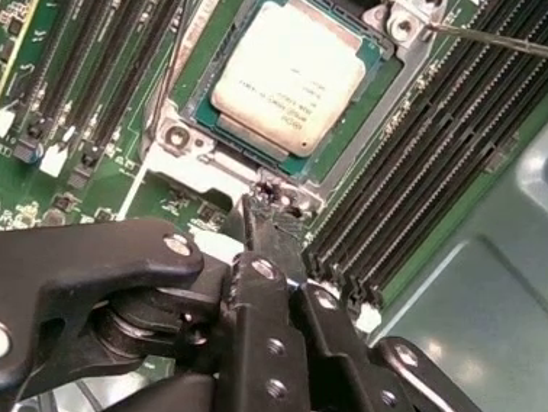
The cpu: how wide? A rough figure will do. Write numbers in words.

forty-three millimetres

